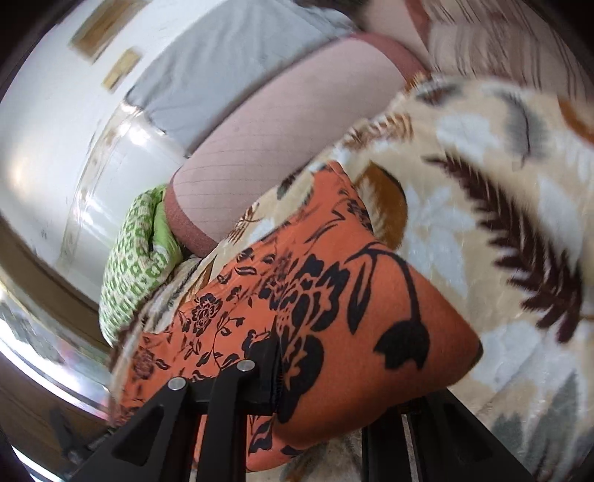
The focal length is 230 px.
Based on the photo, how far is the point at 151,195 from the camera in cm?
65.0

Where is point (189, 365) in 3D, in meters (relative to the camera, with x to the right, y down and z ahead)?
(-0.140, 0.130, 0.241)

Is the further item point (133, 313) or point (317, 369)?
point (133, 313)

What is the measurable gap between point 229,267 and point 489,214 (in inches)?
12.42

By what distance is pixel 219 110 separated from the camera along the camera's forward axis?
48.3 centimetres

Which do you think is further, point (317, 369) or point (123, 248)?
point (123, 248)

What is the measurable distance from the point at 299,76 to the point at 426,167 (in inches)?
15.83

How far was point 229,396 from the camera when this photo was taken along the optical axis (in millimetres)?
62

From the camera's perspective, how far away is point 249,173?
1.538 feet

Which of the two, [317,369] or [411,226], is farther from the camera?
[411,226]

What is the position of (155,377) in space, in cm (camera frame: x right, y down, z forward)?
(-22.2, 17.8, 26.3)

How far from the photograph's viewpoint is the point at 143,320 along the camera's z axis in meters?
0.50

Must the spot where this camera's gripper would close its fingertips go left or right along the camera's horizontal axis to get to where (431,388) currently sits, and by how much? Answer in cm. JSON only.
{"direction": "right", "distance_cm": 3.5}

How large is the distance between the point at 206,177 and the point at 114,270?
1.325 feet

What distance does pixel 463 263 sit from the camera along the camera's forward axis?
0.14 meters

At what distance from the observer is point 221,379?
70mm

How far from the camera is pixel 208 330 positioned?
0.869ft

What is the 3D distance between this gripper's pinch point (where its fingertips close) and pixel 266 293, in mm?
106

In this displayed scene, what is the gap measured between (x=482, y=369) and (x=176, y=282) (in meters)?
0.60

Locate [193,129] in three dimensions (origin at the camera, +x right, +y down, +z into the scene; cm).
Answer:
(-29.8, -36.6, 50.4)

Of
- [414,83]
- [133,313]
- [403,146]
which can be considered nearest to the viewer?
[403,146]

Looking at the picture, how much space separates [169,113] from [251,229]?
1.540 feet

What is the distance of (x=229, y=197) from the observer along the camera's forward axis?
0.49 m

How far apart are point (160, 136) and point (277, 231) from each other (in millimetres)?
680

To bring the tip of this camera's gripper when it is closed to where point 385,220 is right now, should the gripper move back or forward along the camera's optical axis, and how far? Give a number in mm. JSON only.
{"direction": "forward", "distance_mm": 87}

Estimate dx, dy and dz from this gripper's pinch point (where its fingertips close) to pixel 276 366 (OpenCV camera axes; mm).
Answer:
(-11, 3, -50)

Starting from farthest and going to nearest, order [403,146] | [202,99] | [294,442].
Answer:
[202,99], [403,146], [294,442]
